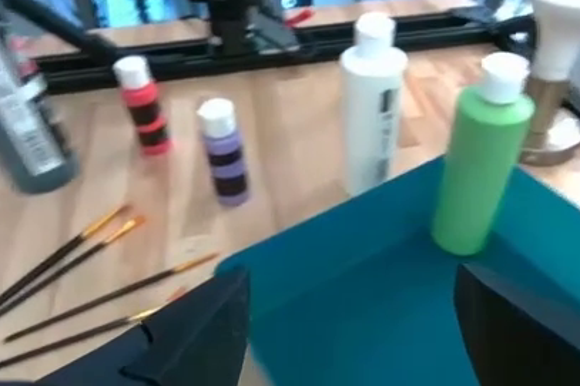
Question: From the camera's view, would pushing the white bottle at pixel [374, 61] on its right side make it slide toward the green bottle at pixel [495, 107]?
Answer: no

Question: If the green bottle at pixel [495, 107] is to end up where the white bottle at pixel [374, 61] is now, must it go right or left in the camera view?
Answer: left

